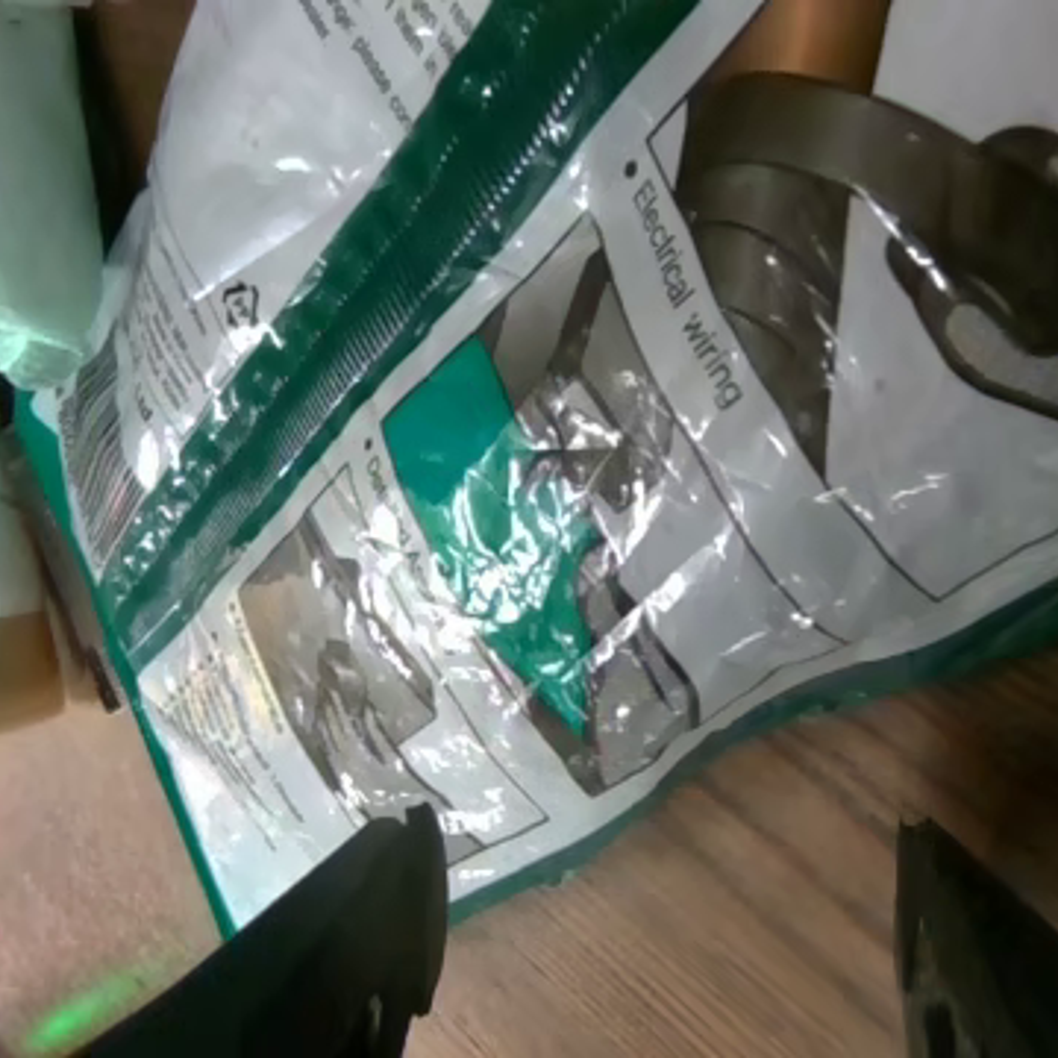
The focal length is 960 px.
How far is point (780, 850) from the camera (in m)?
0.114
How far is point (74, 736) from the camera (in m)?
0.245
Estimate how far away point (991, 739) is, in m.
0.095
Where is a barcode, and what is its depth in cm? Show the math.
Location: (104, 483)
Edge pixels: (85, 367), (115, 544)
Apparent span = sqrt((115 - 85)^2 + (544 - 367)^2) = 180 px
Physical span ≈ 3.2 cm
Depth = focal length * physical span / apparent span = 960 * 3.2 / 180 = 17.1 cm
